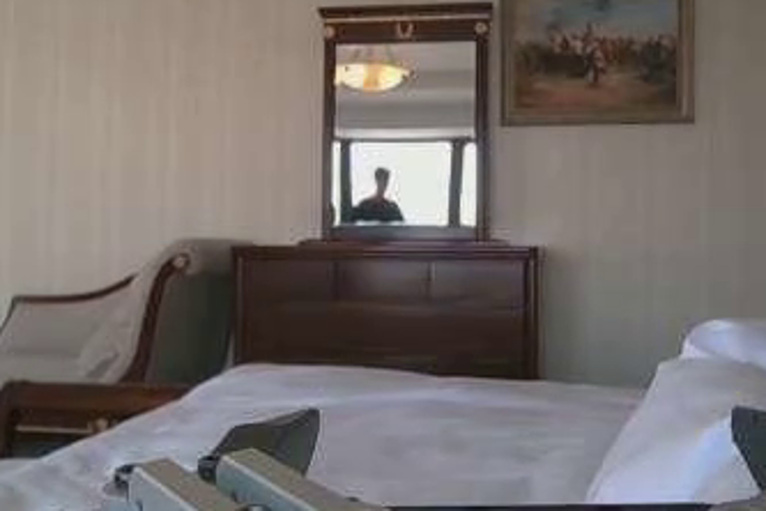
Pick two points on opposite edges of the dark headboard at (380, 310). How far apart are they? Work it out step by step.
Physical size ≈ 113.1 cm
Edge pixels: (235, 310), (537, 310)
Size in pixels = 537 - 235 = 302 px
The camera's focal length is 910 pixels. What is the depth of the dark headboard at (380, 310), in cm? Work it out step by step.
Depth = focal length · physical size / size in pixels = 910 · 113.1 / 302 = 340.8 cm
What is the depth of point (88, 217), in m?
3.989
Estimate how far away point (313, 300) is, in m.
3.380
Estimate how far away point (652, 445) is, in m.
0.409
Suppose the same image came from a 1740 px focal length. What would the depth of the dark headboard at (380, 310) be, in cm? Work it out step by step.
Depth = focal length · physical size / size in pixels = 1740 · 113.1 / 302 = 651.6 cm
